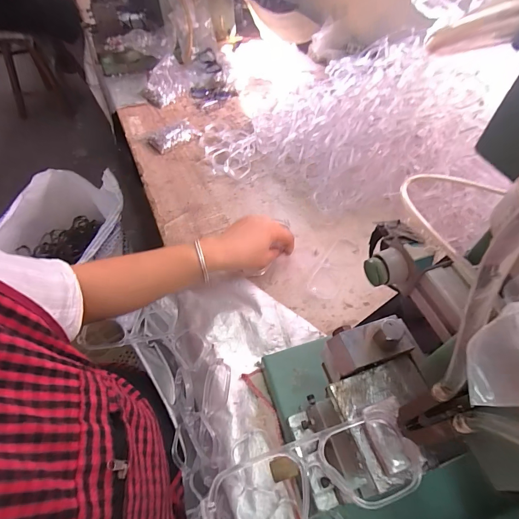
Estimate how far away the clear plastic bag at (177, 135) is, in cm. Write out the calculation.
Edge pixels: (150, 146), (193, 127)
Physical span ≈ 11.4 cm
Apparent span = √((193 - 150)² + (146 - 127)²) = 47 px
Focal length ≈ 310 px
Distance = focal length × physical span / apparent span = 310 × 11.4 / 47 = 75.2 cm
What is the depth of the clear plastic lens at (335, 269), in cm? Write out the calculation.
Edge pixels: (352, 241), (321, 299)
Physical span ≈ 11.4 cm
Apparent span = √((352 - 321)² + (299 - 241)²) = 66 px
Distance = focal length × physical span / apparent span = 310 × 11.4 / 66 = 53.5 cm
